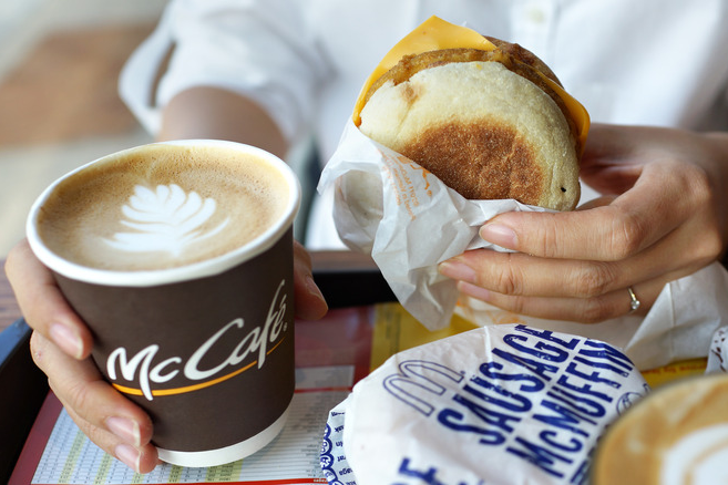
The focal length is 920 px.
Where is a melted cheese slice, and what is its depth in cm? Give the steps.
Position in the image: (454, 40)
Edges: (390, 49), (587, 113)
Apparent size = √((587 - 390)² + (113 - 49)²) = 207 px
Actual size ≈ 8.3 cm
Depth = focal length · actual size / apparent size = 920 · 8.3 / 207 = 36.9 cm
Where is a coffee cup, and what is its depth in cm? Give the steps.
Position in the image: (182, 286)
Edges: (133, 148), (244, 456)
Apparent size = √((244 - 133)² + (456 - 148)²) = 327 px
Actual size ≈ 11.0 cm
Depth = focal length · actual size / apparent size = 920 · 11.0 / 327 = 30.9 cm
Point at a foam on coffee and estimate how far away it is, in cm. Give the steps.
Position in the image: (162, 206)
Edges: (38, 226), (288, 188)
Apparent size = √((288 - 38)² + (226 - 188)²) = 253 px
Actual size ≈ 8.7 cm
Depth = focal length · actual size / apparent size = 920 · 8.7 / 253 = 31.6 cm
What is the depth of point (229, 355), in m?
0.310
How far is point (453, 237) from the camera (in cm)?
35.9
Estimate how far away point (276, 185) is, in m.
0.327
